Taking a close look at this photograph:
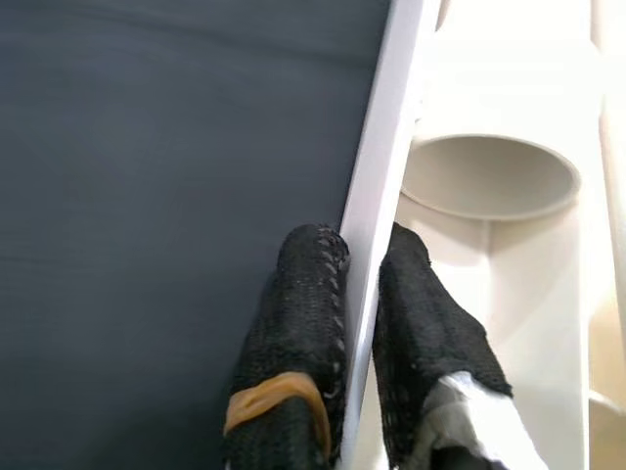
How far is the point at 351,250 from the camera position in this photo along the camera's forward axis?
0.288 feet

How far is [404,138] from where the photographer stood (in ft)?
0.276

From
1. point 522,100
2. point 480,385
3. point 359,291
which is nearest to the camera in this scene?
point 480,385

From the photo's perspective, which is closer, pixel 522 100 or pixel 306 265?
pixel 306 265

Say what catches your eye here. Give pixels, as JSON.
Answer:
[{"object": "leg socket", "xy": [489, 175]}]

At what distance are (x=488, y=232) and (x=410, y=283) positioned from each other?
0.392ft

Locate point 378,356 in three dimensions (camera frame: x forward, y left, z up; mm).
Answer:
(71, -11, -23)

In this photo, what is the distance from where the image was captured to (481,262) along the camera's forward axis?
0.169 metres

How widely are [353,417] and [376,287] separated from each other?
24 mm

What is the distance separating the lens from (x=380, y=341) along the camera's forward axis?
2.76 inches

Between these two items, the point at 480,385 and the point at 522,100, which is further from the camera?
the point at 522,100

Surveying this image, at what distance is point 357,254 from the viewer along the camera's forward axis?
0.084 meters

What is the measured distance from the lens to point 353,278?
81 millimetres

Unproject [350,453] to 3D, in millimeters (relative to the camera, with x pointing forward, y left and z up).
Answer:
(71, -6, -40)

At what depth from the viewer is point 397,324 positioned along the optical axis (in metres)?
0.063

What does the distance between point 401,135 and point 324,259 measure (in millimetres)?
32

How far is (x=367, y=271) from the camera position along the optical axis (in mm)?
77
